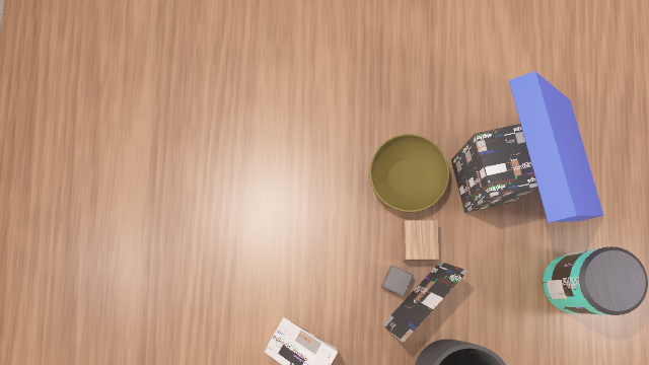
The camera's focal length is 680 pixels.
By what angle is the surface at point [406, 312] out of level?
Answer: 76 deg
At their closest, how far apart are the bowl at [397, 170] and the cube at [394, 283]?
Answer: 6.0 centimeters
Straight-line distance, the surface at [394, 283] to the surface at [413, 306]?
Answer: 3.2 centimeters
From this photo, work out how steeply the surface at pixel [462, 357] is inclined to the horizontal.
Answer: 0 deg
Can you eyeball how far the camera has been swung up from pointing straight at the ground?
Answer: 10 deg
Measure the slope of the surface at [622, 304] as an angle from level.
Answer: 1 deg
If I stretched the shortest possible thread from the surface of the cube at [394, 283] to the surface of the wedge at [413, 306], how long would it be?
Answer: 0.5 centimeters
